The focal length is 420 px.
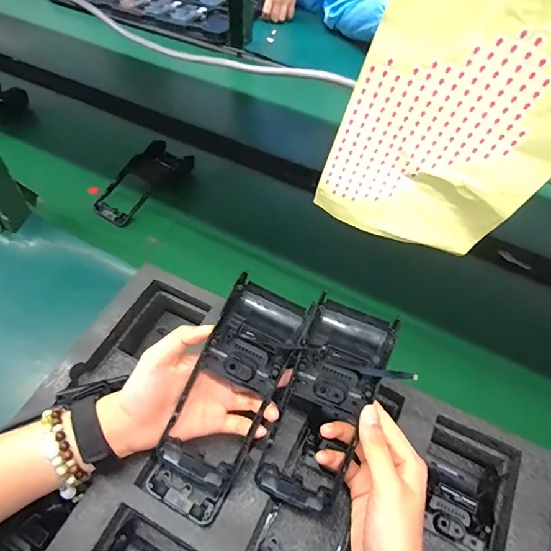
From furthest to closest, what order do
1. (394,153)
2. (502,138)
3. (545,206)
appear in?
(545,206)
(394,153)
(502,138)

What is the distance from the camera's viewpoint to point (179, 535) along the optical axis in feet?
1.179

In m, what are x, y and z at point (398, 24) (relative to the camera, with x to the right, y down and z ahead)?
(0.063, -0.128, 0.213)

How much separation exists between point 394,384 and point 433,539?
140 millimetres

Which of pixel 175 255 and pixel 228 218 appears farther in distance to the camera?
pixel 228 218

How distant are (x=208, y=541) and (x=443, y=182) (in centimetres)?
34.4

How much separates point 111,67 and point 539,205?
1.240 metres

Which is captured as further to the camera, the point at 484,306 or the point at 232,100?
the point at 232,100

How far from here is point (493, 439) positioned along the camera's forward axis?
0.411 meters

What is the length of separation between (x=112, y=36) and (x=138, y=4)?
0.510ft

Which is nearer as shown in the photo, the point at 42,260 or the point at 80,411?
the point at 80,411

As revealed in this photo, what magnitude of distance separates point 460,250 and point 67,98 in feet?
2.804

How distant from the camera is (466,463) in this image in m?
0.454

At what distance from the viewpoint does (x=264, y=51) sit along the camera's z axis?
1041 millimetres

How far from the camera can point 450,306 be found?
742 mm

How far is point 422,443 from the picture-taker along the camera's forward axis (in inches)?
16.03

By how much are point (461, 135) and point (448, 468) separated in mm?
365

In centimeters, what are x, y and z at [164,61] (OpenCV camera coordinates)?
(-32.2, -62.3, 120.7)

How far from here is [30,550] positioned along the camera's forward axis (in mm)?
373

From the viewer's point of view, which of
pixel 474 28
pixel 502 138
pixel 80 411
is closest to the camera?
pixel 474 28

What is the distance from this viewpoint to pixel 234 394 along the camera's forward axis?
1.259 ft

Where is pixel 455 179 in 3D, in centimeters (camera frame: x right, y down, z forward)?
(11.5, -6.2, 26.6)

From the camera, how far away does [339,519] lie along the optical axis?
15.21 inches
